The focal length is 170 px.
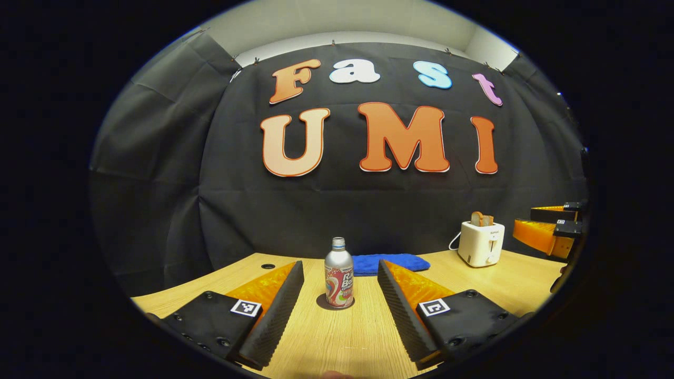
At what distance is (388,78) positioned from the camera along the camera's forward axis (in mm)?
593

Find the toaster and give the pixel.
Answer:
(480,243)

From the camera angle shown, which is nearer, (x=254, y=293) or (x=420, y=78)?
(x=254, y=293)

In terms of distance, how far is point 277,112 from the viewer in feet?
2.210

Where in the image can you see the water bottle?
(338, 273)

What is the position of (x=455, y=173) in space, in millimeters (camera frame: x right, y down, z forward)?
(499, -95, 579)

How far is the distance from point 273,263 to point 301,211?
0.898 ft

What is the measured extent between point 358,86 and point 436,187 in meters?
0.600

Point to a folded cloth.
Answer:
(406, 263)

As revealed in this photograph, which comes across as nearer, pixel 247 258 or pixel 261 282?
pixel 261 282

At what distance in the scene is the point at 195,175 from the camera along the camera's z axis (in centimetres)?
66.5

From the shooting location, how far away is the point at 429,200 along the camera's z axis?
597 mm

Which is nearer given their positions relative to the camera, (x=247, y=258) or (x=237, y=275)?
(x=237, y=275)

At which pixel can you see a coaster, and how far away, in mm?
[322, 303], 321 mm

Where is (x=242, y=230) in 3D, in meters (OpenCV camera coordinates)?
(-0.449, 0.200, 0.700)

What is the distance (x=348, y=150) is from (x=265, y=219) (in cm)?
47.8

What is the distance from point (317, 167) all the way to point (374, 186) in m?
0.234

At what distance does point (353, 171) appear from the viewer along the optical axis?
620 millimetres

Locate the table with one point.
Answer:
(337, 342)

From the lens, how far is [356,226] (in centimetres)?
63.2

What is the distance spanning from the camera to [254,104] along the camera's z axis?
2.280 ft

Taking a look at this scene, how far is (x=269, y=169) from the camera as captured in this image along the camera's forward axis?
669 millimetres
